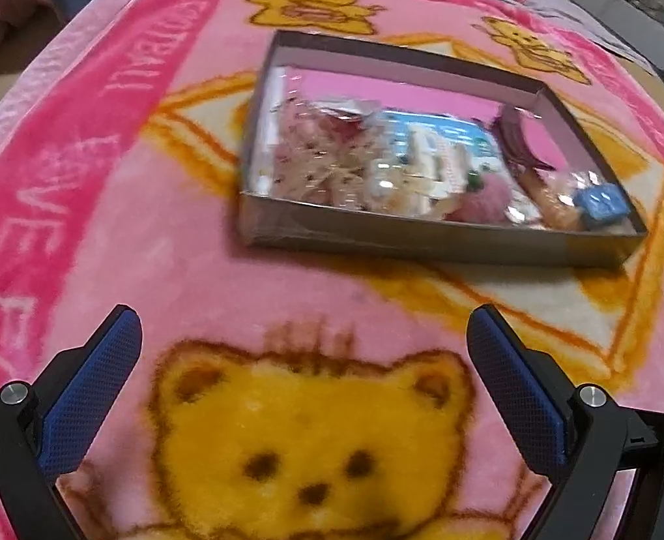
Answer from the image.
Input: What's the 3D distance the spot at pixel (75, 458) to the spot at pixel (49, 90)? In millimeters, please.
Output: 352 mm
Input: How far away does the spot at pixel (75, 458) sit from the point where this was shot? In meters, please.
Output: 0.068 m
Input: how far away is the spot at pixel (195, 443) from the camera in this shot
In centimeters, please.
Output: 15.3 cm
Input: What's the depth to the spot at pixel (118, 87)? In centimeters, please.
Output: 29.4 cm
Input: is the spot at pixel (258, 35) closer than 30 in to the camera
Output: yes
